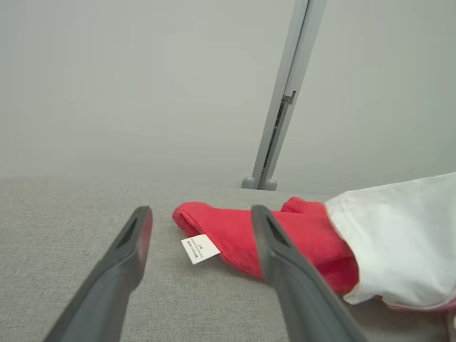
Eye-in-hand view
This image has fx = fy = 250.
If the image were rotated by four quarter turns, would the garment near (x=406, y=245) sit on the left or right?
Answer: Right.
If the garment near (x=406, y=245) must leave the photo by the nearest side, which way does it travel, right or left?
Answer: Right.
